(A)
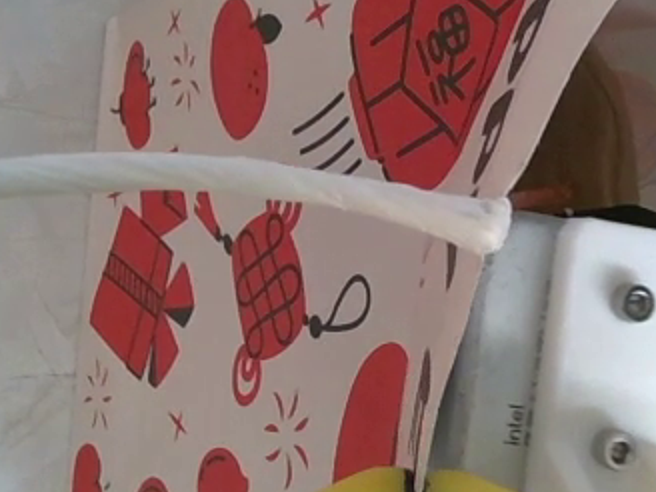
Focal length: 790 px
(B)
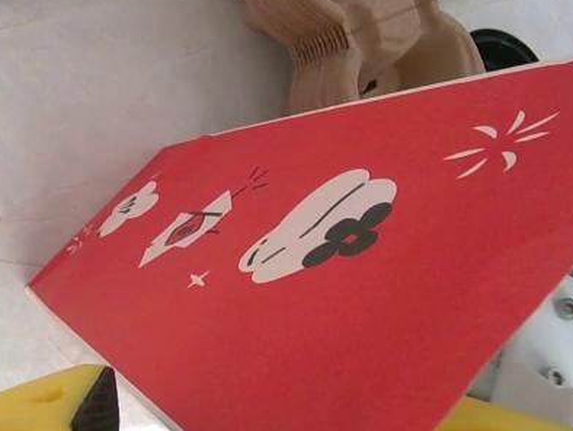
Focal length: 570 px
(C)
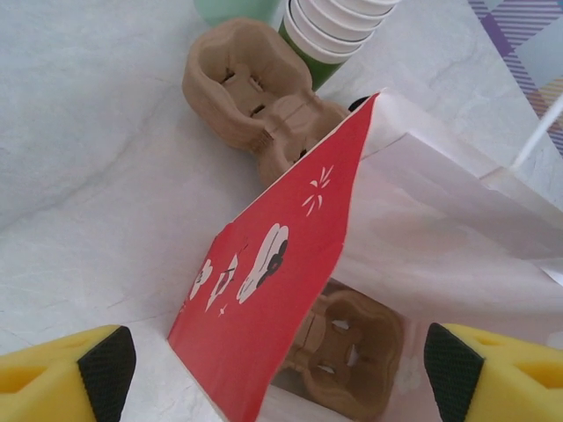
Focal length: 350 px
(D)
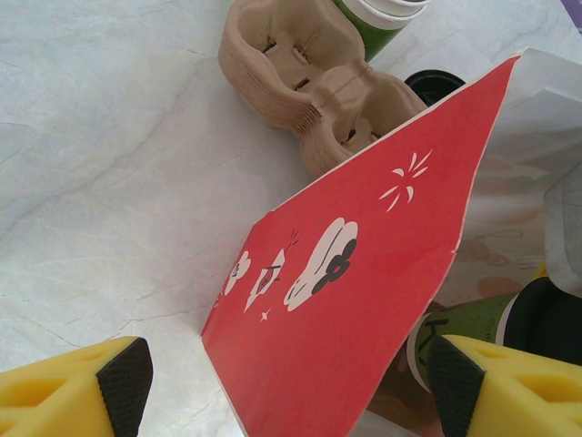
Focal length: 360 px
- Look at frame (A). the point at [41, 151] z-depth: 292mm
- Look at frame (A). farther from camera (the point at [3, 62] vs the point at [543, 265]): The point at [3, 62]
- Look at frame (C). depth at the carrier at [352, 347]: 367mm
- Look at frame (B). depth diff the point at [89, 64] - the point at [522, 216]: 221mm
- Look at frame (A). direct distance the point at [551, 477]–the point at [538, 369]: 14mm
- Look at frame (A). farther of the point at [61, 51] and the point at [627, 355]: The point at [61, 51]
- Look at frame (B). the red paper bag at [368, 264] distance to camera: 92mm
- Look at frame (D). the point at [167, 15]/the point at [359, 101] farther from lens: The point at [167, 15]
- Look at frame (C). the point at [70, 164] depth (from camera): 323mm
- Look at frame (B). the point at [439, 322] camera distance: 74mm
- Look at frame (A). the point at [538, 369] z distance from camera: 106mm
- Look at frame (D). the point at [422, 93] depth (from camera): 373mm
